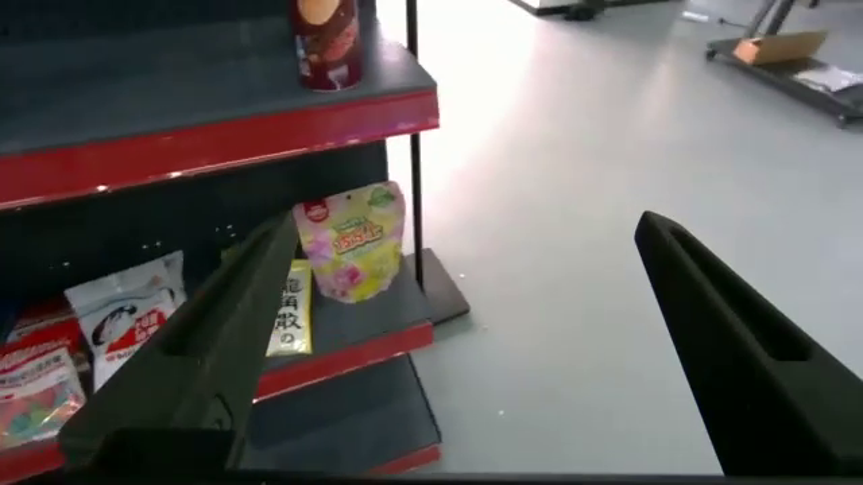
**Question:** Check whether the width of the pink-and-green snack bag is under 0.07 meters.
a) No b) Yes
**Answer:** a

**Question:** Report the point-to-point distance between the pink-and-green snack bag and the red-edged dark metal shelf.
a) 0.340 meters b) 0.652 meters
**Answer:** a

**Question:** Which is nearest the camera out of the pink-and-green snack bag and the red-edged dark metal shelf?
a) the pink-and-green snack bag b) the red-edged dark metal shelf
**Answer:** b

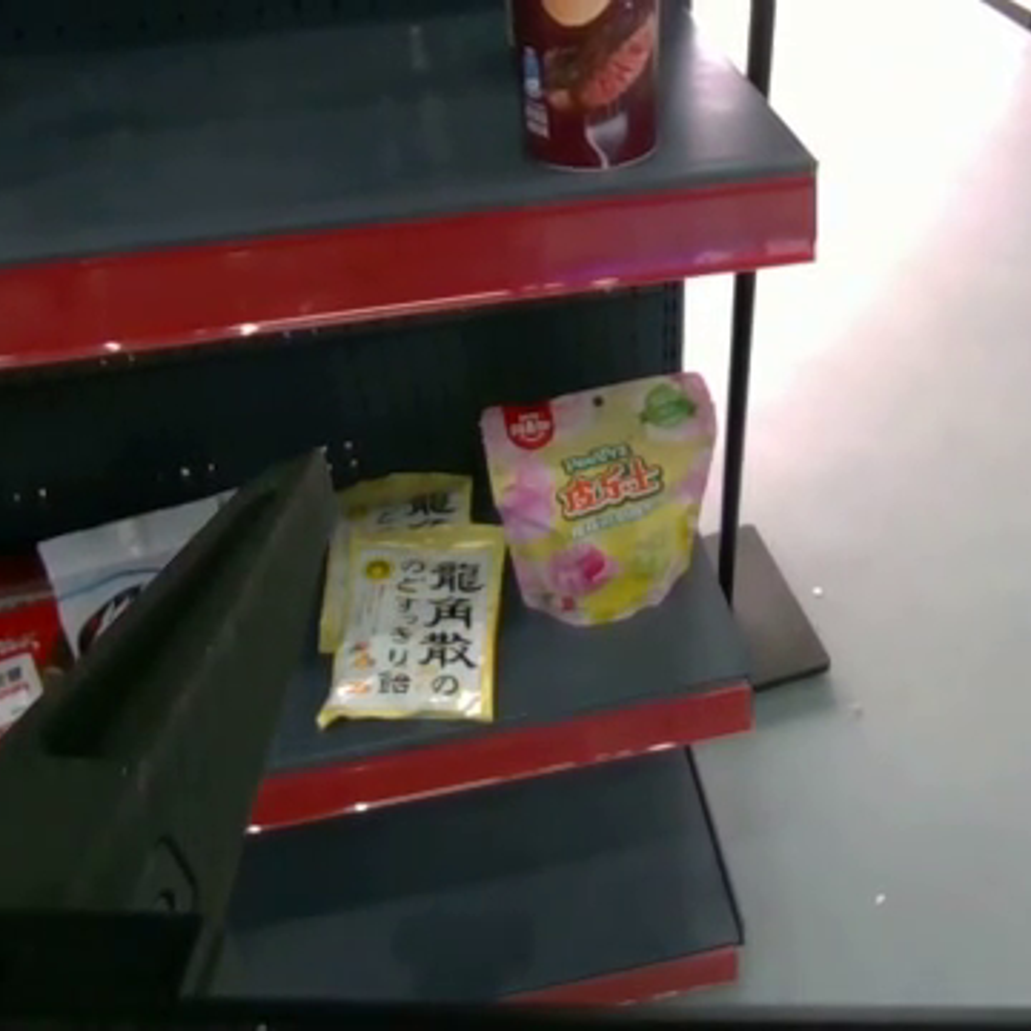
**Question:** Check whether the width of the snack bags is under 0.068 meters.
a) No b) Yes
**Answer:** a

